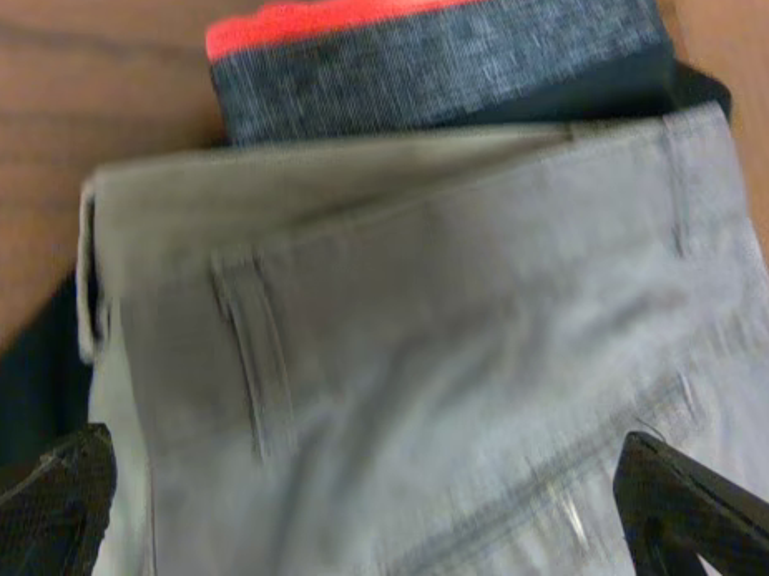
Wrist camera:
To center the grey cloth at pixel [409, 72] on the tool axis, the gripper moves 1 cm to the right and 6 cm up.
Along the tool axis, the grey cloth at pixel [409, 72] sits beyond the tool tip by 11 cm.
